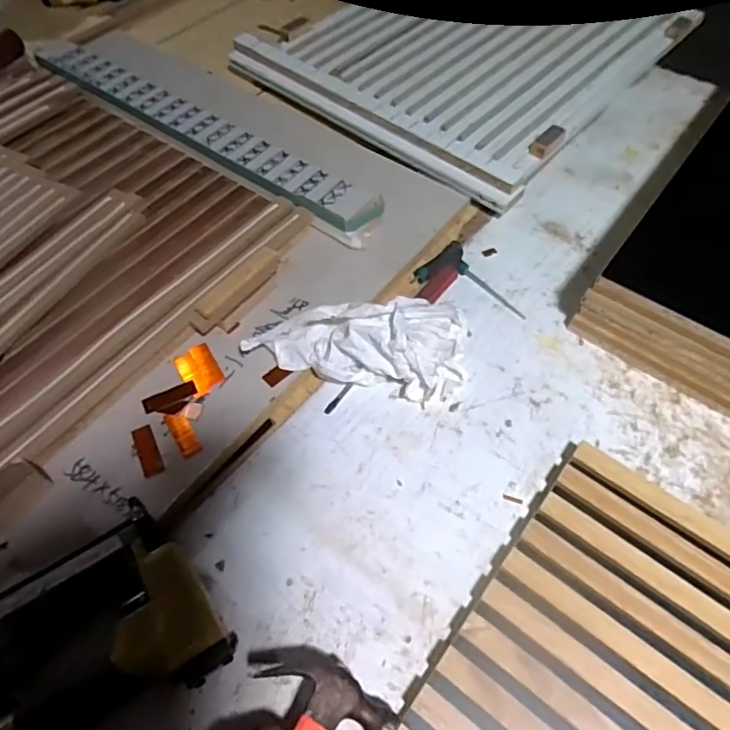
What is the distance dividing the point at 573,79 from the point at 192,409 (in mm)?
724

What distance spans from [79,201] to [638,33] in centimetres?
86.4

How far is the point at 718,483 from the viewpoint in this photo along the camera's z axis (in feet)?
1.680

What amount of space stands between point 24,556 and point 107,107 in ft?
2.008

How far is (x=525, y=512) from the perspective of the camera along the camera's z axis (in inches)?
19.79

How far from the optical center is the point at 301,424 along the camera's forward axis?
1.810 ft

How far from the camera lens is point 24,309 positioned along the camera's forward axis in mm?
586

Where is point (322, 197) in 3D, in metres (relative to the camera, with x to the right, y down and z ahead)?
(-0.049, -0.194, 0.649)

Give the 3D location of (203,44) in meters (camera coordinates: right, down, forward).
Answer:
(-0.266, -0.529, 0.923)

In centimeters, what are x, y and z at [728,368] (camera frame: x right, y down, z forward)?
(33.4, 0.4, 51.3)

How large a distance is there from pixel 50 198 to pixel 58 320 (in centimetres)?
17.1

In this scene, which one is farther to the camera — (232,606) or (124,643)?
(232,606)

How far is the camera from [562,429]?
0.544 meters

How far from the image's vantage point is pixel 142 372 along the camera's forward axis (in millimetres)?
556

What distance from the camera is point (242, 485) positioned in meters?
0.517

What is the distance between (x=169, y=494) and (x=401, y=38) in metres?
0.788

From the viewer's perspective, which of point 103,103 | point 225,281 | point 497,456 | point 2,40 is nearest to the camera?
point 497,456

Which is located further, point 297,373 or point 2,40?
point 2,40

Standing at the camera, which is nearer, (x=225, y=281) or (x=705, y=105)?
(x=225, y=281)

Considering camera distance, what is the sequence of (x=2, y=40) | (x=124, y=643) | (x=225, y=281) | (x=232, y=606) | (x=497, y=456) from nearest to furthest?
(x=124, y=643) → (x=232, y=606) → (x=497, y=456) → (x=225, y=281) → (x=2, y=40)

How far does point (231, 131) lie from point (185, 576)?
547 mm

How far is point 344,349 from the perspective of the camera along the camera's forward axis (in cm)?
55.0

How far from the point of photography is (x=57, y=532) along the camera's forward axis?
0.478 meters
